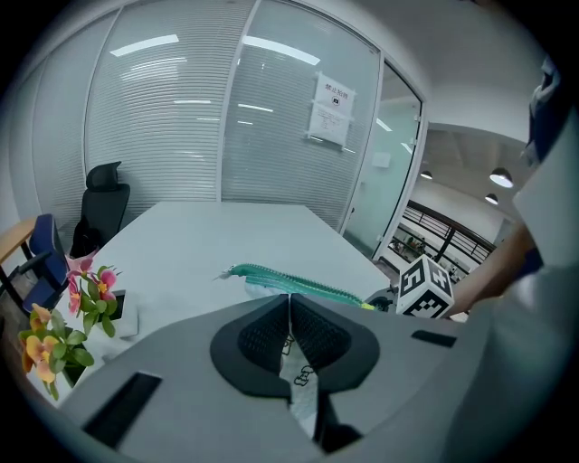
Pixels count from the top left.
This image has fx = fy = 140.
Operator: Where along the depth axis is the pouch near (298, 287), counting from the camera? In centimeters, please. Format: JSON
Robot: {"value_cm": 12.7}
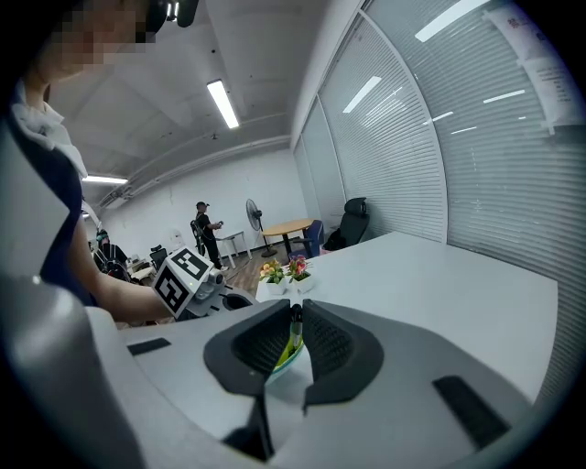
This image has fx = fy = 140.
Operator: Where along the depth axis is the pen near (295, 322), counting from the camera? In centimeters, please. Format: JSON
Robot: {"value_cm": 10.8}
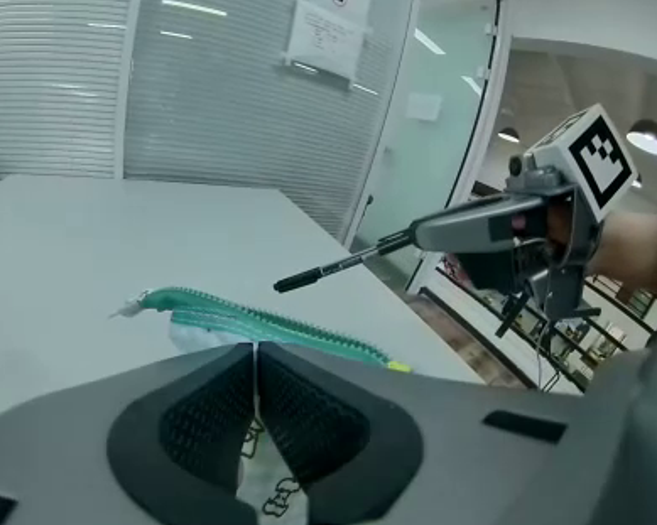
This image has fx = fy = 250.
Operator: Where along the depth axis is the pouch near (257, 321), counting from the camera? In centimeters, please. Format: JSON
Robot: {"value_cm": 13.2}
